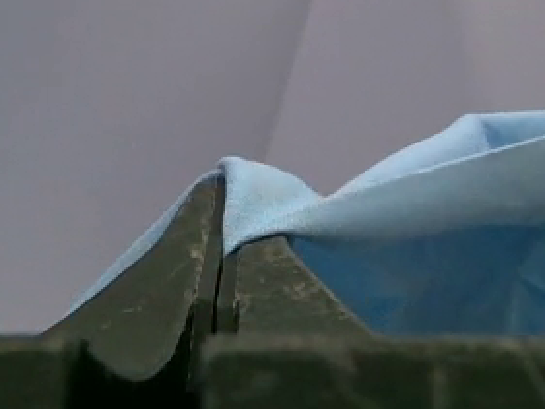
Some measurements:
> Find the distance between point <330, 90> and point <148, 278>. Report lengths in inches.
Around 43.0 in
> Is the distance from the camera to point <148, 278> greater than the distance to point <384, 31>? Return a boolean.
False
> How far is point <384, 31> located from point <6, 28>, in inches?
Around 21.6 in
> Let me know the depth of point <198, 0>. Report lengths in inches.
Around 39.6 in
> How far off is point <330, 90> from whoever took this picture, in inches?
Around 45.9 in
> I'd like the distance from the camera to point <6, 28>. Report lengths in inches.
Around 32.4 in
